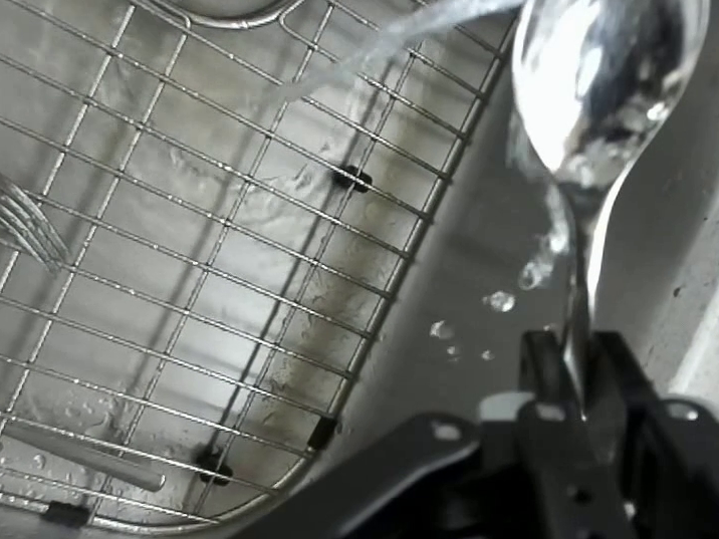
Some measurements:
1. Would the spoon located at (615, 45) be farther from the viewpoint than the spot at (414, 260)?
no
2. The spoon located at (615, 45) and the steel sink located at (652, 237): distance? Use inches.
Estimated: 5.8 in.
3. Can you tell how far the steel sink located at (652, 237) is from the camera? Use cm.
Approximately 29.4 cm.
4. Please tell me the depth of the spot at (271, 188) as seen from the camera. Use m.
0.434 m, roughly.
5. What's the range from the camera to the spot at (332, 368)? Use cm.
Looks like 45.6 cm.
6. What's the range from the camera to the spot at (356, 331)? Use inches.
The spot at (356, 331) sits about 18.0 in away.
